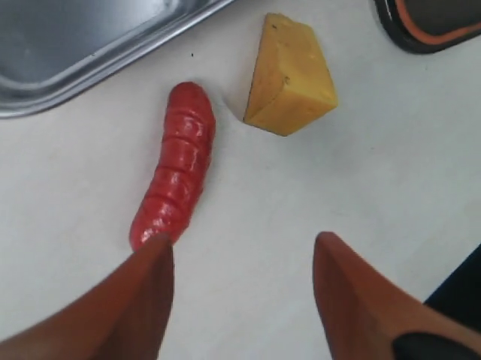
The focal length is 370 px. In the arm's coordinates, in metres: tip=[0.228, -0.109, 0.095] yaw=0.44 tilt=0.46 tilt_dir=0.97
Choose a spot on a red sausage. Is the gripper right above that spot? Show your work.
Red sausage: pixel (178, 164)
Spot straight below the gripper: (185, 209)
Error right in the picture ≈ -0.003 m
Error up in the picture ≈ 0.022 m
Picture right, in the arm's axes = (cos(yaw), sin(yaw)) = (cos(0.44), sin(0.44)) = (0.905, 0.426)
Picture up, in the arm's axes = (-sin(yaw), cos(yaw)) = (-0.426, 0.905)
Move = error right × picture right + error up × picture up = -0.003 × (0.905, 0.426) + 0.022 × (-0.426, 0.905) = (-0.012, 0.019) m
Goal = tip + move = (0.228, -0.109) + (-0.012, 0.019) = (0.216, -0.090) m
Distance to move = √((-0.012)² + 0.019²) = 0.022 m
Lined up (within 0.02 m)? 0.022 ≥ 0.02, so no
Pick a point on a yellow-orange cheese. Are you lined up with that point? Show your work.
Yellow-orange cheese: pixel (289, 75)
Spot straight below the gripper: (185, 209)
Error right in the picture ≈ 0.054 m
Error up in the picture ≈ 0.067 m
Picture right, in the arm's axes = (cos(yaw), sin(yaw)) = (cos(0.44), sin(0.44)) = (0.905, 0.426)
Picture up, in the arm's axes = (-sin(yaw), cos(yaw)) = (-0.426, 0.905)
Move = error right × picture right + error up × picture up = 0.054 × (0.905, 0.426) + 0.067 × (-0.426, 0.905) = (0.020, 0.084) m
Goal = tip + move = (0.228, -0.109) + (0.020, 0.084) = (0.248, -0.025) m
Distance to move = √(0.020² + 0.084²) = 0.086 m
Lined up (within 0.02 m)? 0.086 ≥ 0.02, so no
